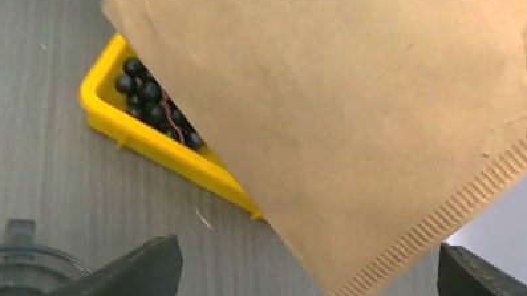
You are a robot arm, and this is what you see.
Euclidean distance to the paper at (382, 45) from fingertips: 6.1 centimetres
